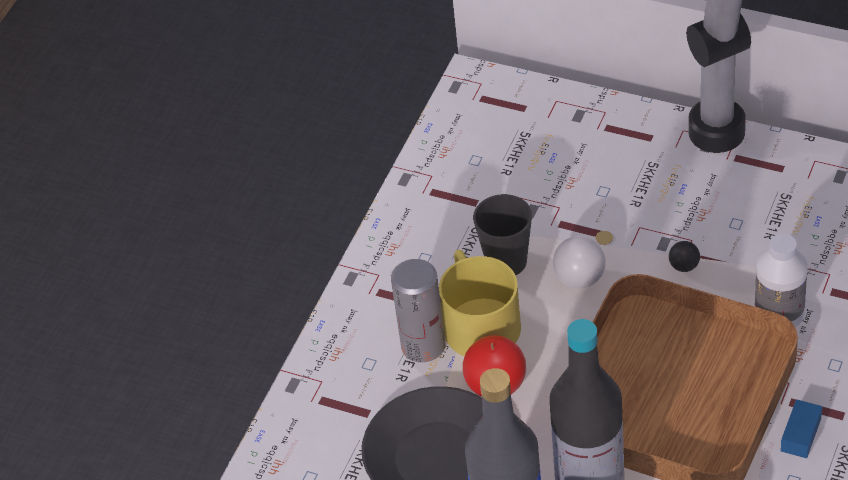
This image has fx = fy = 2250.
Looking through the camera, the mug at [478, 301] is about 2.69 meters away.
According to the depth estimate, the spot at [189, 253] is 3.67 meters from the camera.
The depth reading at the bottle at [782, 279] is 2.56 meters.
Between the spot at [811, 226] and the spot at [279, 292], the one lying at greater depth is the spot at [279, 292].
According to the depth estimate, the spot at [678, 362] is 2.60 meters from the camera.
